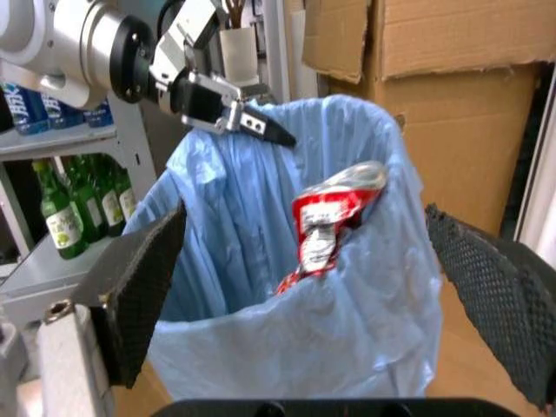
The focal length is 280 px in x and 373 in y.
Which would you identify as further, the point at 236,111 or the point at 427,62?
the point at 427,62

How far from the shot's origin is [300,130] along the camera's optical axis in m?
0.316

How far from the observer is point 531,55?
544 millimetres

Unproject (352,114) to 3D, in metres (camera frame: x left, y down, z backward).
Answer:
(-0.075, -0.071, -0.278)

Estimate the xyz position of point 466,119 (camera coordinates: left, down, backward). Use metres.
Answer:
(-0.416, -0.150, -0.612)

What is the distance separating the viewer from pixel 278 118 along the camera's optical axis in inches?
12.43

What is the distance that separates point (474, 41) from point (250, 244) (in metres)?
0.538

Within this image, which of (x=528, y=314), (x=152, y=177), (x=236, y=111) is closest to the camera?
(x=528, y=314)

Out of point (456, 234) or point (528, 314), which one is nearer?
point (528, 314)

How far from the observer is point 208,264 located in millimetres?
291

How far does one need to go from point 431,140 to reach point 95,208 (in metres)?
0.917

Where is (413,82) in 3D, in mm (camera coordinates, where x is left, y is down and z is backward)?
(-286, -199, -583)

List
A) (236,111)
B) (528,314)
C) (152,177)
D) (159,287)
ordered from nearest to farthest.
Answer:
(528,314) → (159,287) → (236,111) → (152,177)

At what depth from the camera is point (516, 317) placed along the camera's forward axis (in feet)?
0.242

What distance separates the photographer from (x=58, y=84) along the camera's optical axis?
0.309 m

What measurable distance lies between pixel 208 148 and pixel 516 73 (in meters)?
0.660

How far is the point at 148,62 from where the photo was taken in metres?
0.283

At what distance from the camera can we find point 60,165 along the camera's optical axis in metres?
0.818

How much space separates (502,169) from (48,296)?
1.161 meters

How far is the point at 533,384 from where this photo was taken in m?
0.071

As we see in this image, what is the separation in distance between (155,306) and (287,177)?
24.9 cm

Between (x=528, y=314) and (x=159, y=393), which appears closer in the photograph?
(x=528, y=314)

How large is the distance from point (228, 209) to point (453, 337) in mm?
561
